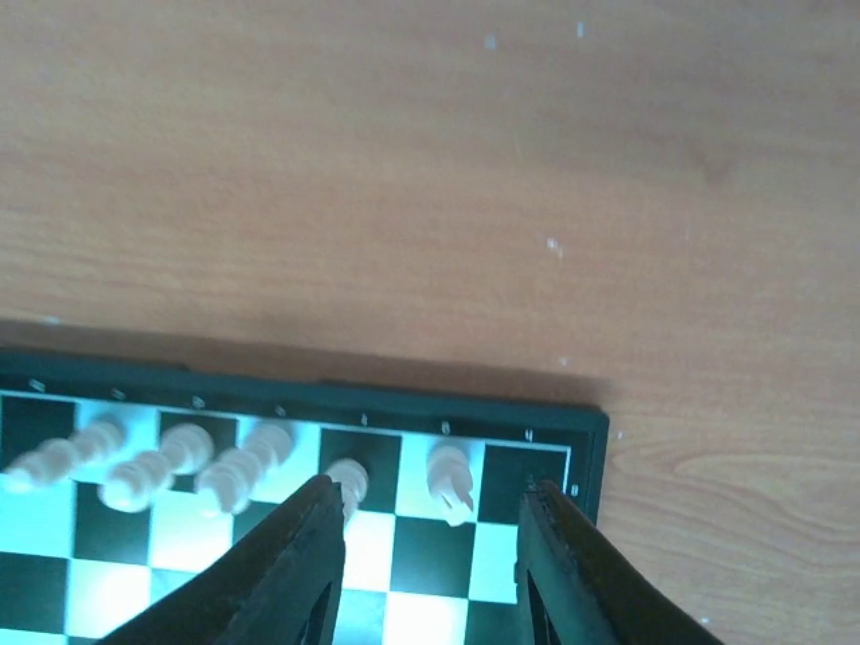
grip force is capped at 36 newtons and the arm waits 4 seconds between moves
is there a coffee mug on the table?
no, there isn't one

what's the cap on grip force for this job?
grip force is capped at 36 newtons.

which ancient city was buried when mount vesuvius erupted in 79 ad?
pompeii was buried by that eruption.

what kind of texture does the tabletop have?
a brown wood grain

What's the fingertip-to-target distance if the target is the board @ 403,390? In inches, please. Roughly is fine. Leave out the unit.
5

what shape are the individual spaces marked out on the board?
they're squares.

